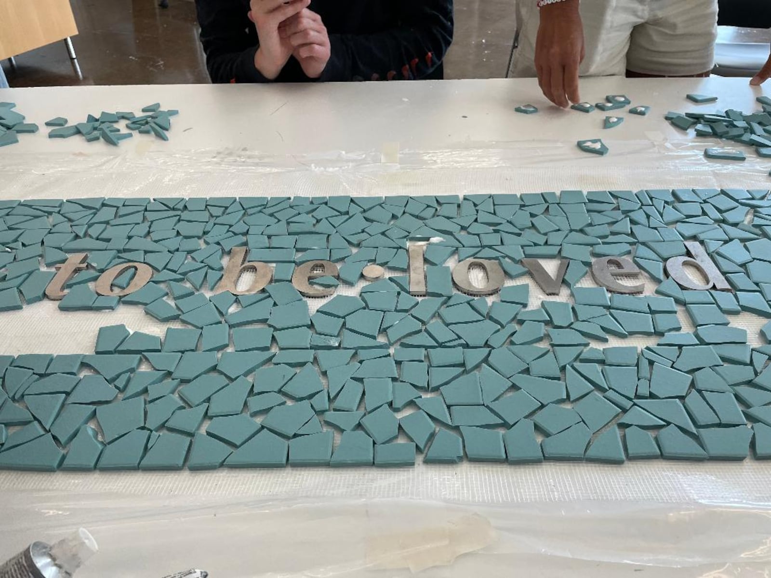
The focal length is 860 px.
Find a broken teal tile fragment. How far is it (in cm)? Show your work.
Location: (260, 453)
Edges: (224, 462), (288, 445)
Apparent span = sqrt((288 - 224)^2 + (462 - 445)^2) = 66 px
Physical span: about 6.9 cm
Depth = focal length * physical span / apparent span = 860 * 6.9 / 66 = 89.9 cm
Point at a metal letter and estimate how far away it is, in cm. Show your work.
Location: (700, 265)
Edges: (671, 257), (732, 288)
Apparent span = sqrt((732 - 671)^2 + (288 - 257)^2) = 68 px
Physical span: about 8.5 cm
Depth = focal length * physical span / apparent span = 860 * 8.5 / 68 = 107.5 cm
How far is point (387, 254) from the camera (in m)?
1.112
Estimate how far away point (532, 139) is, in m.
1.345
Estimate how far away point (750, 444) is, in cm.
89.3
